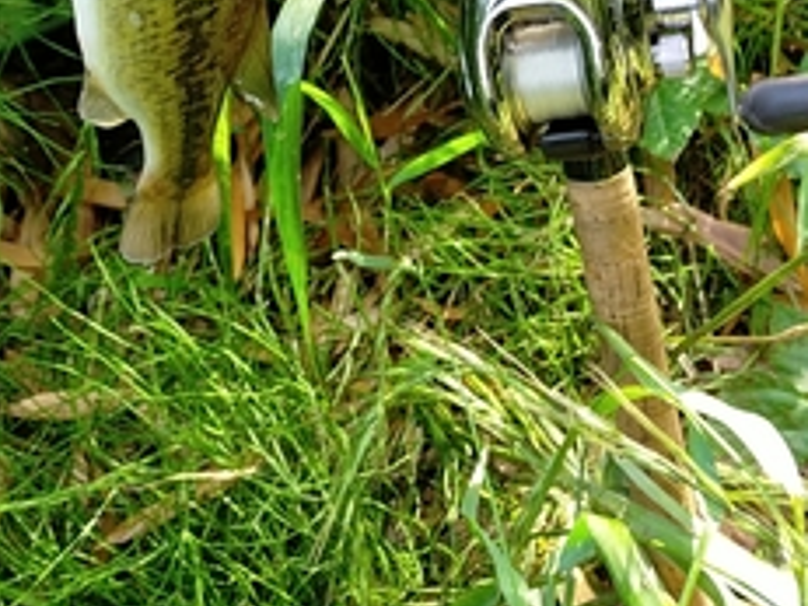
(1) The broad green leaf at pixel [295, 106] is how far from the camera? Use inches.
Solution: 38.7
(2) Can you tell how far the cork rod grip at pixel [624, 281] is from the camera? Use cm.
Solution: 94.4
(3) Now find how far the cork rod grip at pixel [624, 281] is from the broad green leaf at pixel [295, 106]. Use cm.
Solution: 12.9
